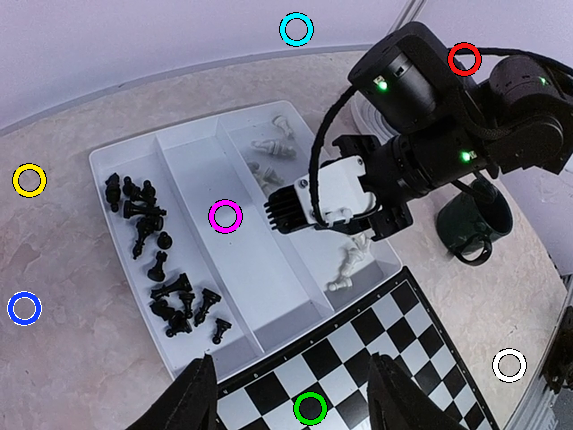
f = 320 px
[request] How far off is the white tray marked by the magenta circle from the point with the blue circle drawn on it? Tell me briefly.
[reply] 0.24 meters
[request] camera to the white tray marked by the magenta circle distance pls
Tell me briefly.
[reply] I'd estimate 0.34 meters.
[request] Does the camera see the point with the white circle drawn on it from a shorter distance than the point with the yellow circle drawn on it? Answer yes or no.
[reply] no
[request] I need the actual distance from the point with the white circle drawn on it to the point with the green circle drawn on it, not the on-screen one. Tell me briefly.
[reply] Around 0.33 meters.
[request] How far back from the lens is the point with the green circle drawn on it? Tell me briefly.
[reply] Depth: 0.26 meters.
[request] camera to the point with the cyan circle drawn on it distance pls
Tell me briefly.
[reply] It's roughly 0.54 meters from the lens.
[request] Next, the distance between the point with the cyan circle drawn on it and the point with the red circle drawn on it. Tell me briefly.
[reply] About 0.39 meters, straight-line.
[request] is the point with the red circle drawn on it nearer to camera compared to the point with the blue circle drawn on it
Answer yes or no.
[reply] no
